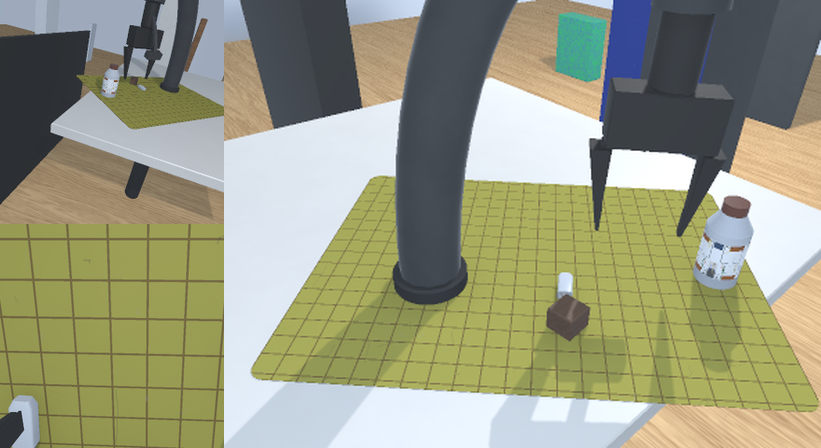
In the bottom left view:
Question: What would it take, sideways and vertically, for the arm to point at the plug near (30, 428), in centimeters? Format: JSON Use signs: + is left and up.
Answer: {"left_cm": 7.6, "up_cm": -4.4}

Question: Project the fingertip-to-plug near (30, 428) vector onto the approach axis: how long is it, in centimeters? Format: JSON
Answer: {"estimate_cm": 5.1}

